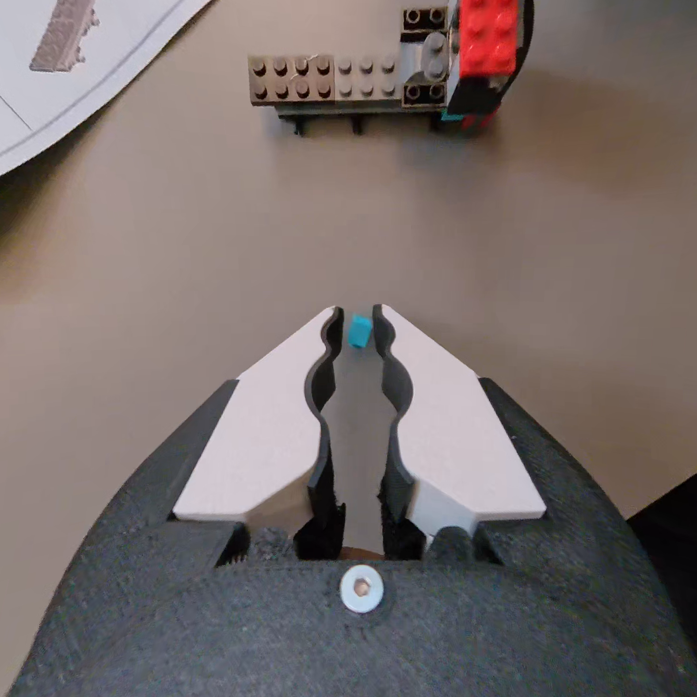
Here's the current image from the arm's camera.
Measure the straight-line distance from the spot at (93, 67) to the spot at (694, 604). Use meters. Digits only. 0.363
Estimate the distance from the camera to the spot at (664, 40). Use meters. Digits only. 0.141
distance the spot at (664, 40) and the spot at (605, 219)
Use meters. Digits only. 0.073
Quick one: depth of the spot at (93, 67) in meters? Digits only. 0.148
Estimate the distance from the camera to the spot at (136, 307). Use meters. Digits only. 0.162
Estimate how far from the lens the spot at (388, 33) is. Use meters. Digits only. 0.144
camera to the spot at (605, 219) distance pls
Use meters. Digits only. 0.151
Are the camera and the spot at (315, 207) more than 0.07 m apart? (yes/no) Yes
